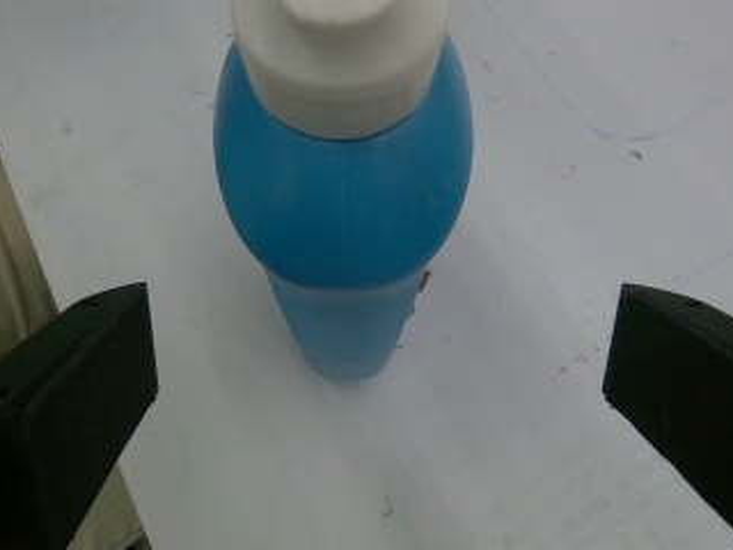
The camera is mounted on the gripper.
A string stretched from the spot at (x=69, y=278) to the bottle near (x=344, y=207) would measure 22.8 cm.
From the lens, the spot at (x=580, y=44) is about 31.3 cm away.
The depth of the bottle near (x=344, y=207) is 8.7 cm.
When the spot at (x=97, y=354) and the spot at (x=564, y=454) are compared by distance to the camera, the closer is the spot at (x=97, y=354).
The z-distance from the camera to the spot at (x=489, y=237) is 27.0 cm.
From the camera's viewpoint, the farther of the spot at (x=69, y=278) and the spot at (x=376, y=182) is the spot at (x=69, y=278).
A string stretched from the spot at (x=376, y=182) to the spot at (x=326, y=244) would measure 1.5 cm.
From where the picture was taken, the spot at (x=326, y=244) is about 9.1 cm away.
